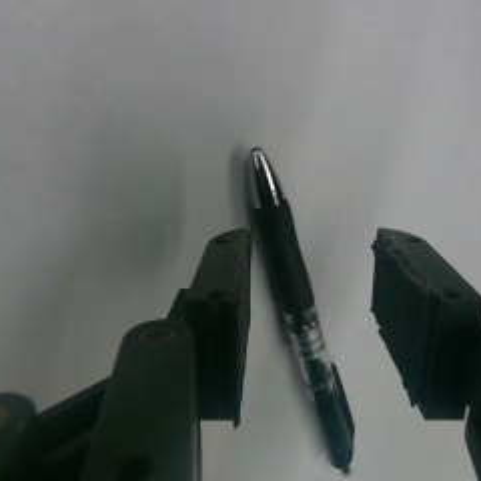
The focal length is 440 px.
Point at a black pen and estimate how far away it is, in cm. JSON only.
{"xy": [273, 213], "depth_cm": 12.5}
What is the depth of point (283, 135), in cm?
13.0
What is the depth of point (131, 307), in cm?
12.4
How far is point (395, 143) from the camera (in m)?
0.152
